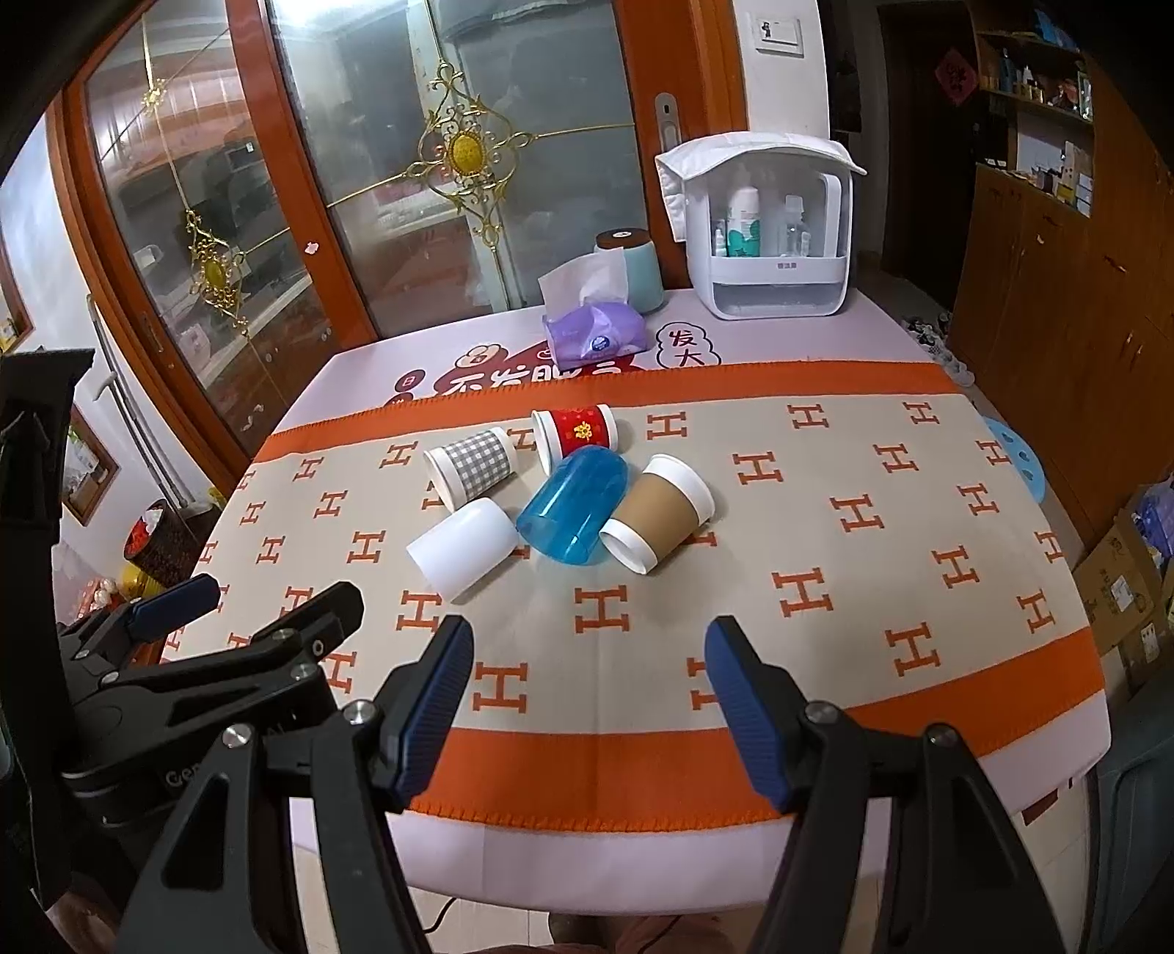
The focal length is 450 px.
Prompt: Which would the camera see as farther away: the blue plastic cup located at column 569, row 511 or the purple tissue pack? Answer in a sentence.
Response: I think the purple tissue pack.

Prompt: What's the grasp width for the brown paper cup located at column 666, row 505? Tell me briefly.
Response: 6.2cm, roughly.

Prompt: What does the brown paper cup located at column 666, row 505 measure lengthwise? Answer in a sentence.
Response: I'd put the brown paper cup located at column 666, row 505 at 10.1cm.

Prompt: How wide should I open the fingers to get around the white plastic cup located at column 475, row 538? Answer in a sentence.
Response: I'd put it at 6.1cm.

